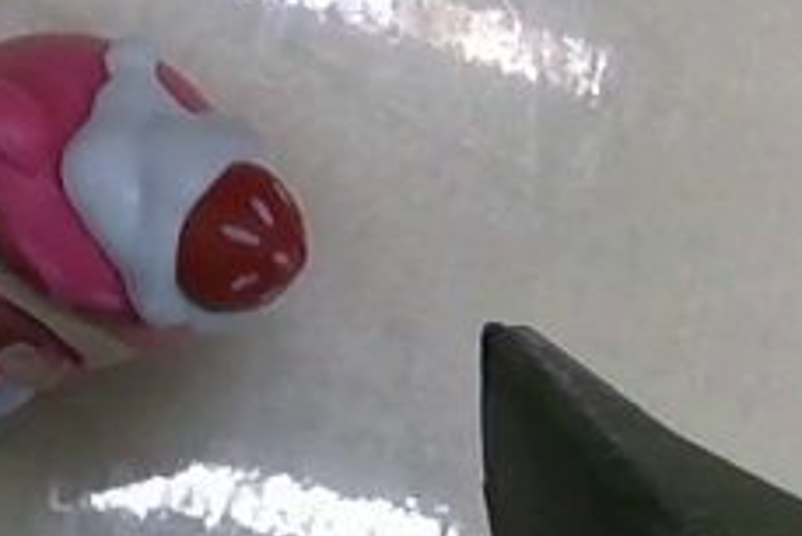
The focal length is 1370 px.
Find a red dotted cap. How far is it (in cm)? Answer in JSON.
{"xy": [243, 243], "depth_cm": 12.0}
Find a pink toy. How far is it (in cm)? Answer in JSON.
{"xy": [78, 218], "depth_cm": 12.1}
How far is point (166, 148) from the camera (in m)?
0.12
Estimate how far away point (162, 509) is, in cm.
18.6
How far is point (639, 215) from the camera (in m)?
0.20
